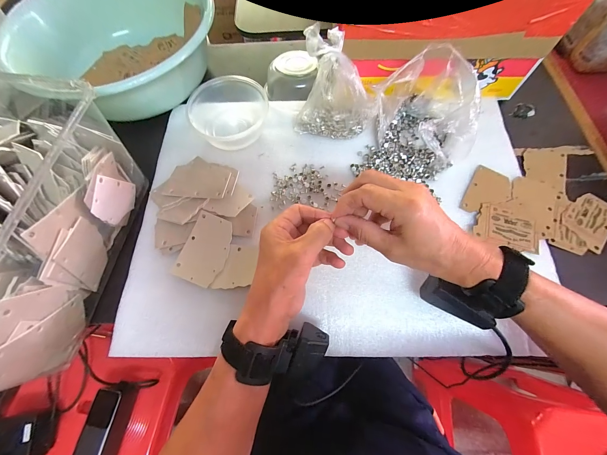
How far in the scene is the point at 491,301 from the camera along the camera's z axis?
221mm

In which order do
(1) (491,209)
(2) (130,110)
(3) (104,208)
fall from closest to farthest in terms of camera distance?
(3) (104,208), (1) (491,209), (2) (130,110)

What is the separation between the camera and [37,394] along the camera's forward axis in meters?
0.555

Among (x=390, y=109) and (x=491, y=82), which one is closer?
(x=390, y=109)

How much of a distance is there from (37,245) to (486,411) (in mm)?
860

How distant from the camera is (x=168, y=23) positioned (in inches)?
22.03

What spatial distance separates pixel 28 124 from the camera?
1.000 ft

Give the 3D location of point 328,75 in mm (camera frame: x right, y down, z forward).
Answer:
(33, -198, 334)

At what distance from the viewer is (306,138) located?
0.384 m

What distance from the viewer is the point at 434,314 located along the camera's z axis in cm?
29.2

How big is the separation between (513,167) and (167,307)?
1.615ft

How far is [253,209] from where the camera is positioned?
0.340m

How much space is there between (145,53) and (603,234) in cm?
76.4

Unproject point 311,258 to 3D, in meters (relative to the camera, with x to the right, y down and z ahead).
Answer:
(0.007, 0.028, 0.233)

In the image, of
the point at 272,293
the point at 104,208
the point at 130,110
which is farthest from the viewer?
the point at 130,110

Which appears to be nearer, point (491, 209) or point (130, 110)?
point (491, 209)

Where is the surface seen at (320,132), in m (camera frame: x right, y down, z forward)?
(0.026, -0.141, 0.382)

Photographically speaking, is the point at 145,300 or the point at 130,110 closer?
the point at 145,300

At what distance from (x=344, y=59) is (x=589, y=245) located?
1.267 feet

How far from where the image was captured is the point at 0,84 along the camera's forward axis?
1.040 feet

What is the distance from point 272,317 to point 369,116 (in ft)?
1.008

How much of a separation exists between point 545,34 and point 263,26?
0.520m

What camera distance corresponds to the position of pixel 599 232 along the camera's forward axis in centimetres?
32.9
